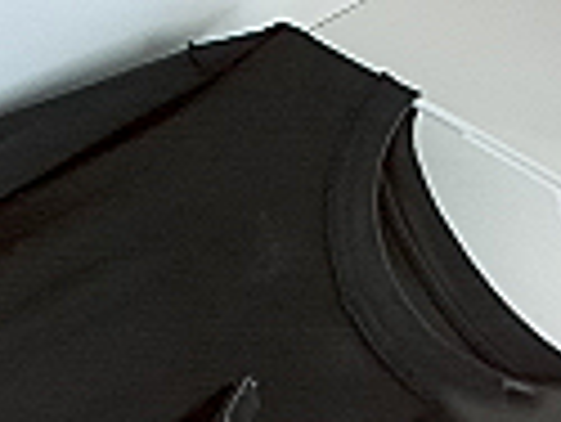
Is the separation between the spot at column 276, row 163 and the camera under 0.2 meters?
no

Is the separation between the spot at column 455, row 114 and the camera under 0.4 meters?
yes

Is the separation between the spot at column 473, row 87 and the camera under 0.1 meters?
no

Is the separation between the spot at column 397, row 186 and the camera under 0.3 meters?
yes

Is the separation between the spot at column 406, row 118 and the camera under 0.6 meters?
yes

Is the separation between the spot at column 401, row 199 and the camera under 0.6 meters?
yes

